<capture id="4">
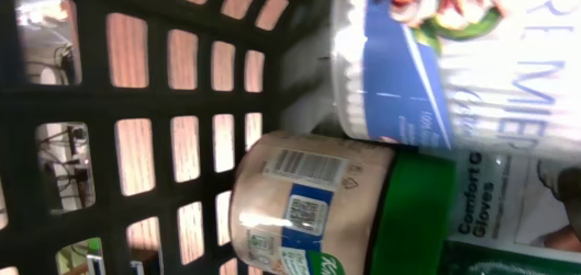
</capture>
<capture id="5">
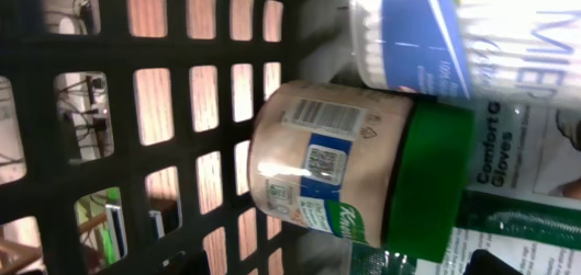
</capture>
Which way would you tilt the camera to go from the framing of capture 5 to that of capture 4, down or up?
up
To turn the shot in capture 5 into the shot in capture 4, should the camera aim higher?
yes
